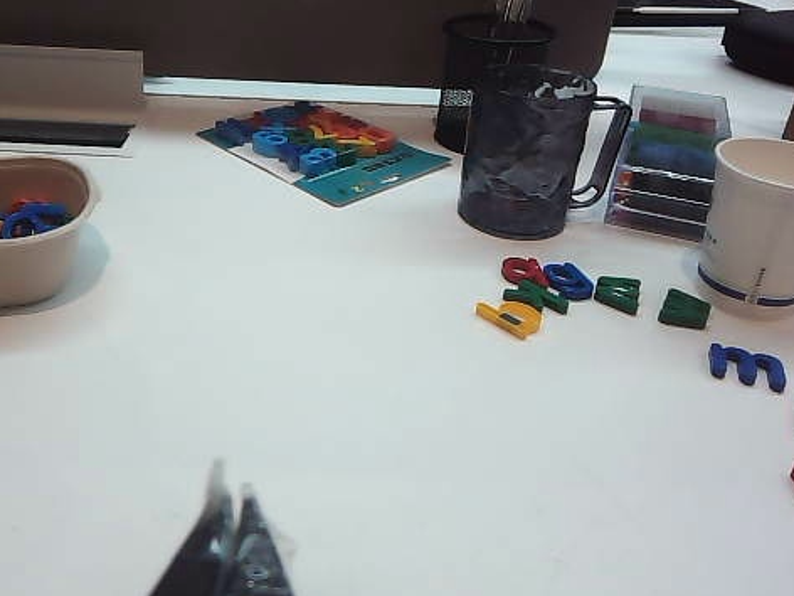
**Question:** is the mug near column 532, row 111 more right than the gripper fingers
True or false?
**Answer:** true

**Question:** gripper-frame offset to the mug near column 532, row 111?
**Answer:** right 140 millimeters, down 111 millimeters, forward 370 millimeters

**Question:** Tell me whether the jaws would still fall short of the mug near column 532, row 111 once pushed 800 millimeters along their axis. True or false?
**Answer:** false

